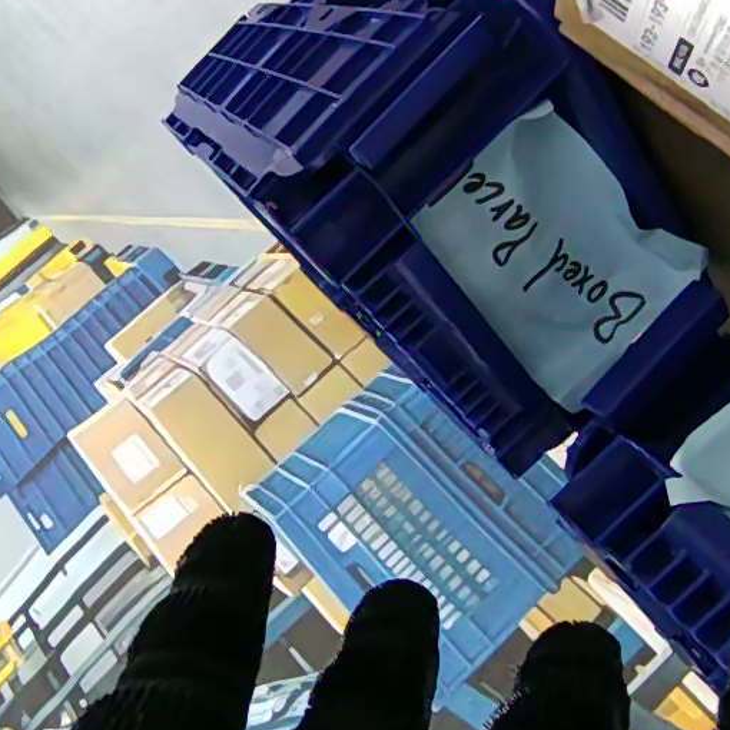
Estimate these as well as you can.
Is the box at (x=119, y=441) skinnier than 1 inch? Answer in JSON. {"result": false}
Does the box at (x=119, y=441) have to move left or right to be centred horizontally in the picture? Answer in JSON. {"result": "right"}
